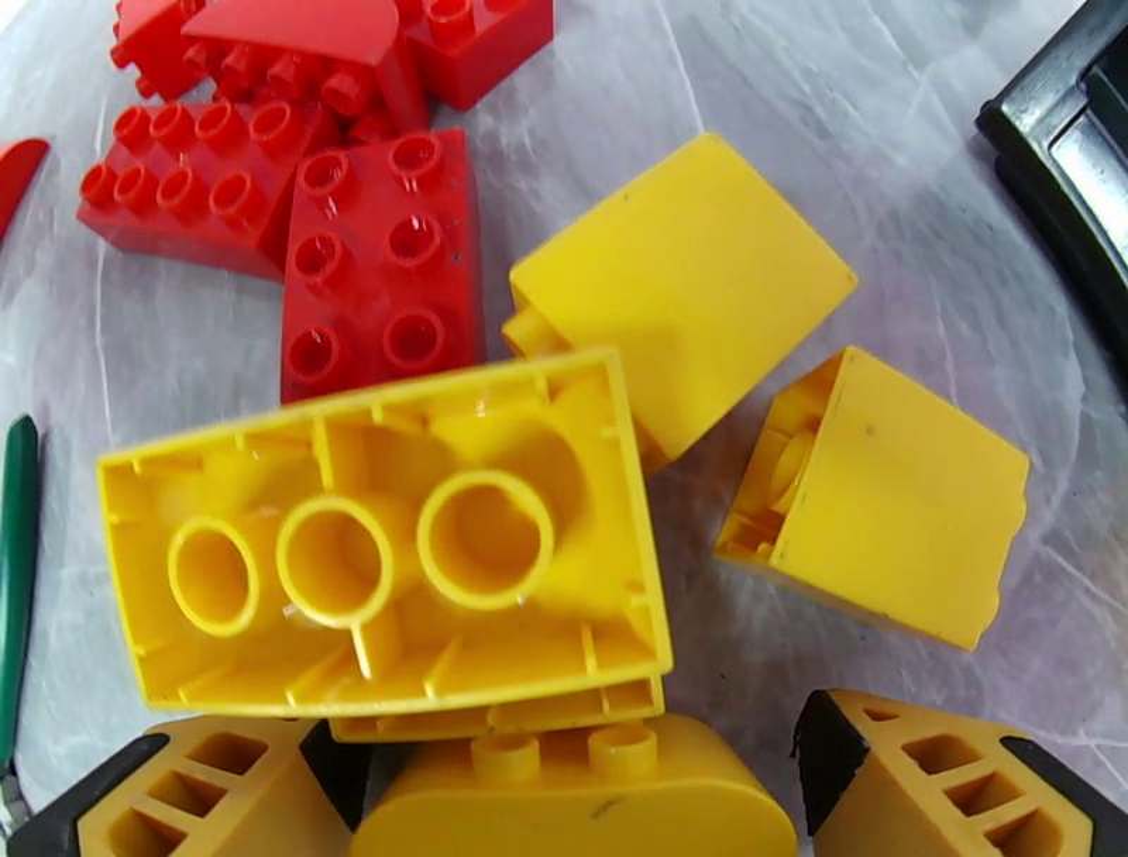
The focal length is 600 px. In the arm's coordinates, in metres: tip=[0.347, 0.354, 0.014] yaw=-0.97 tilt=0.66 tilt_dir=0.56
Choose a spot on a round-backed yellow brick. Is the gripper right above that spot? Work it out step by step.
Round-backed yellow brick: at (594, 826)
Where the gripper would land: (591, 728)
Error right in the picture ≈ -0.001 m
Error up in the picture ≈ -0.005 m
Picture right, in the arm's axes = (cos(yaw), sin(yaw)) = (cos(-0.97), sin(-0.97)) = (0.565, -0.825)
Picture up, in the arm's axes = (-sin(yaw), cos(yaw)) = (0.825, 0.565)
Move = error right × picture right + error up × picture up = -0.001 × (0.565, -0.825) + (-0.005) × (0.825, 0.565) = (-0.005, -0.002) m
Target = tip + move = (0.347, 0.354) + (-0.005, -0.002) = (0.342, 0.352) m
Distance to move = √((-0.005)² + (-0.002)²) = 0.005 m
Lined up (within 0.02 m)? 0.005 < 0.02, so yes
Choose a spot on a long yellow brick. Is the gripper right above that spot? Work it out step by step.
Long yellow brick: at (379, 565)
Where the gripper would land: (591, 728)
Error right in the picture ≈ -0.025 m
Error up in the picture ≈ 0.029 m
Picture right, in the arm's axes = (cos(yaw), sin(yaw)) = (cos(-0.97), sin(-0.97)) = (0.565, -0.825)
Picture up, in the arm's axes = (-sin(yaw), cos(yaw)) = (0.825, 0.565)
Move = error right × picture right + error up × picture up = -0.025 × (0.565, -0.825) + 0.029 × (0.825, 0.565) = (0.010, 0.037) m
Target = tip + move = (0.347, 0.354) + (0.010, 0.037) = (0.357, 0.391) m
Distance to move = √(0.010² + 0.037²) = 0.038 m
Lined up (within 0.02 m)? 0.038 ≥ 0.02, so no
